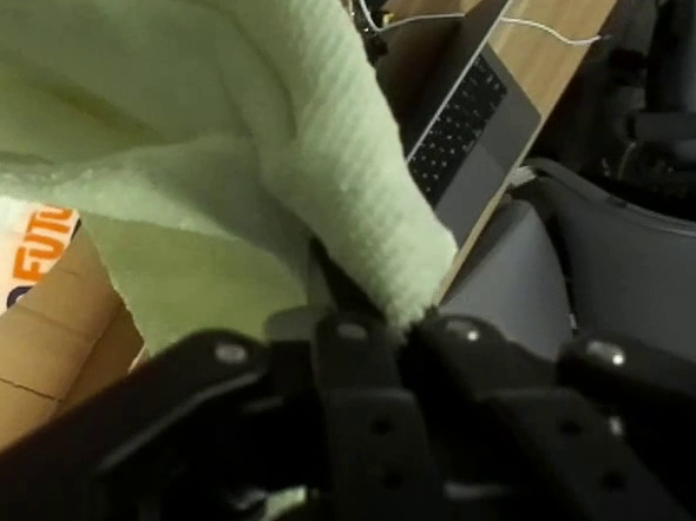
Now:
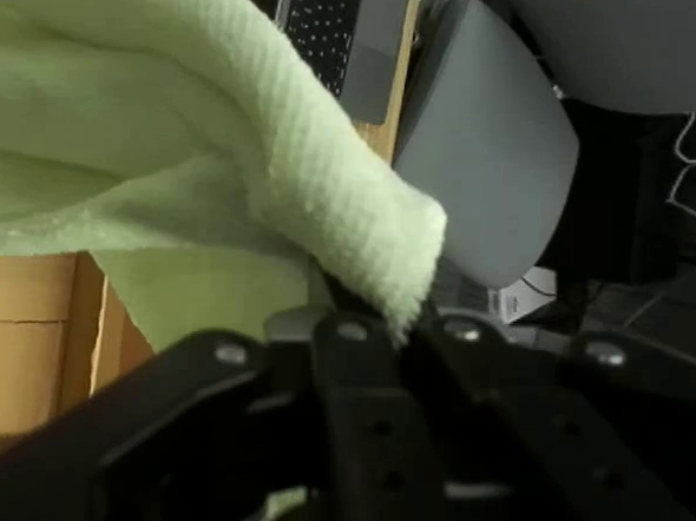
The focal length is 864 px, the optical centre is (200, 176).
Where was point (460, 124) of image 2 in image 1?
hidden
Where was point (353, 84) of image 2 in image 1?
hidden
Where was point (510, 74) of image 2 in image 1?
[539, 294]
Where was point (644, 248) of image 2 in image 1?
hidden
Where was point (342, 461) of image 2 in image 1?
on the gripper
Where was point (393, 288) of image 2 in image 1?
on the gripper
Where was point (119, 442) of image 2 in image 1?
on the gripper
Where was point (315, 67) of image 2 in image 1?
hidden
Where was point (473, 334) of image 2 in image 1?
on the gripper
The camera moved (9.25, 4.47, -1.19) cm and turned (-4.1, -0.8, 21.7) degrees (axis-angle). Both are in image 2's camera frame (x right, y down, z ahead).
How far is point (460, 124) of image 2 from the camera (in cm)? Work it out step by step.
Same point in image 1: hidden, so can't triangulate
Estimated depth: about 155.7 cm
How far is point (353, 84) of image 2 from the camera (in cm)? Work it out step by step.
Same point in image 1: hidden, so can't triangulate
Estimated depth: about 109.4 cm
